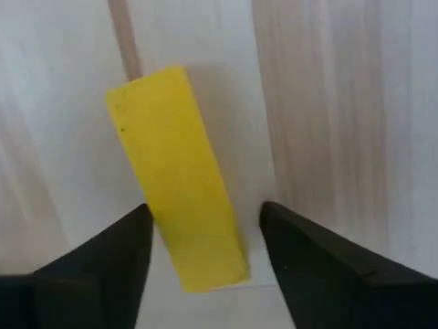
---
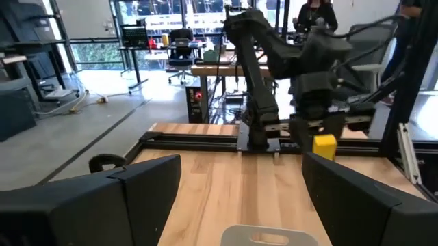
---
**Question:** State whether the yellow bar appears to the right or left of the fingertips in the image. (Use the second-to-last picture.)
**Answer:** left

